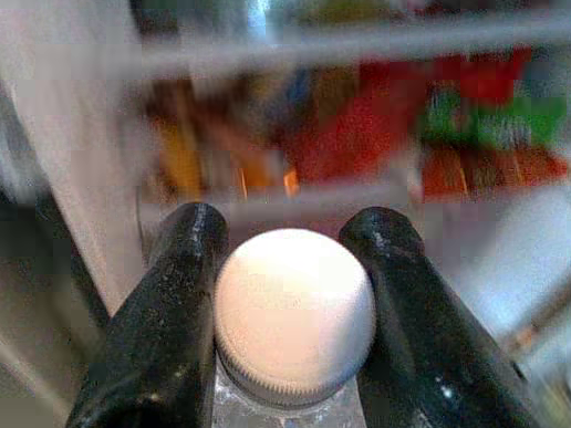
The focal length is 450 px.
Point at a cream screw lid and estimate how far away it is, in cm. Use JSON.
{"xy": [293, 298], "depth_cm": 7.5}
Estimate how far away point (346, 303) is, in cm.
7.4
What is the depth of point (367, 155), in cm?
55.2
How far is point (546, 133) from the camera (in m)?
0.53
